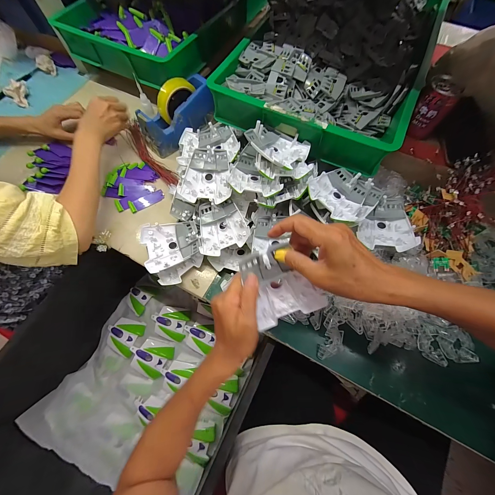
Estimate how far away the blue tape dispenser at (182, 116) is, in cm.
53.3
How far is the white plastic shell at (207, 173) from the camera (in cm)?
43.5
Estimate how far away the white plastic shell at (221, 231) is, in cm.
42.8
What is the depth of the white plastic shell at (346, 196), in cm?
39.8
